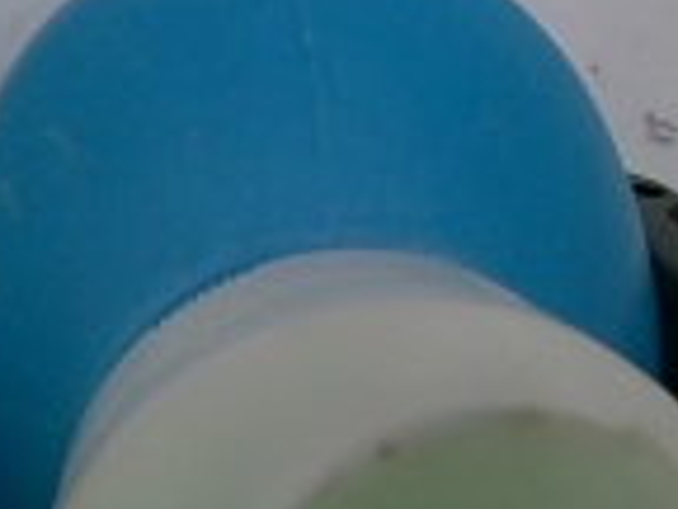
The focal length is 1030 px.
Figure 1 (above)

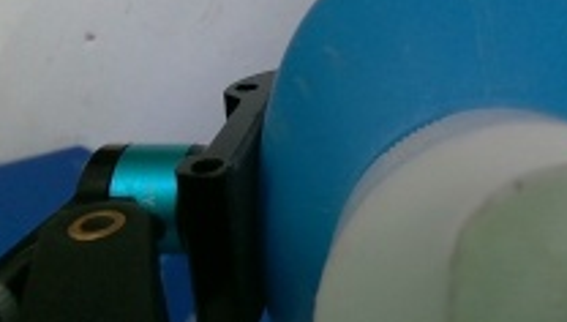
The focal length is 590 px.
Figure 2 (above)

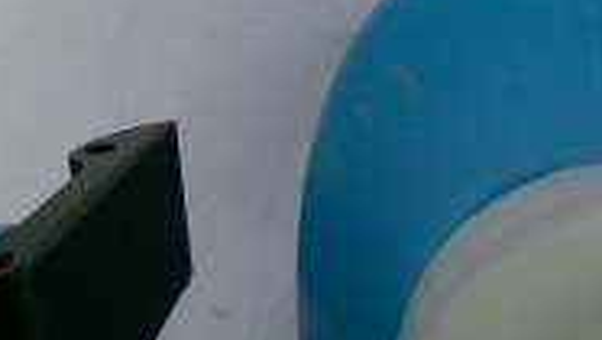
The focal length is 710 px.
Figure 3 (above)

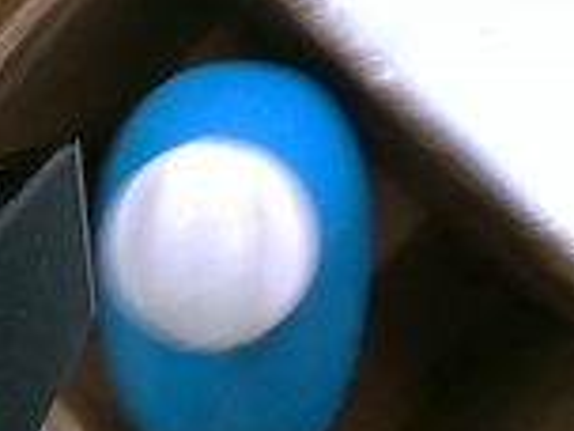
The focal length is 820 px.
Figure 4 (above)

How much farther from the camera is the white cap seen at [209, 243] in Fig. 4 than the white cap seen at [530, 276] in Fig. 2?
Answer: 7.8 centimeters
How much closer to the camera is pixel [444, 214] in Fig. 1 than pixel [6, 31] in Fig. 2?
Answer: 28.7 centimeters
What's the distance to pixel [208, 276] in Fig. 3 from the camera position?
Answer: Around 24.5 centimeters
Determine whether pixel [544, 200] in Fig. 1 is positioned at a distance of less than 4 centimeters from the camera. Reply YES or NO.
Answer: NO
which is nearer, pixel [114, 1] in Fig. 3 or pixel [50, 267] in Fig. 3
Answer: Pixel [50, 267] in Fig. 3
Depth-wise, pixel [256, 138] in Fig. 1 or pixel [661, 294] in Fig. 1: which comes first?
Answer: Pixel [256, 138] in Fig. 1
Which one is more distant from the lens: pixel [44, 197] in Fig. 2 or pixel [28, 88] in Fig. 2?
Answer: Pixel [28, 88] in Fig. 2
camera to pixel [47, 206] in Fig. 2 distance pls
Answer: Around 29.3 centimeters
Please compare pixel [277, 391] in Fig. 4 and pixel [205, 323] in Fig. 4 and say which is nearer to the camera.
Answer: Pixel [205, 323] in Fig. 4
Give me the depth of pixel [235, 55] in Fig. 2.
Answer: Around 34.6 centimeters
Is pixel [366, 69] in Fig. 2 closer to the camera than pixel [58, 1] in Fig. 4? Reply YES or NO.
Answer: YES
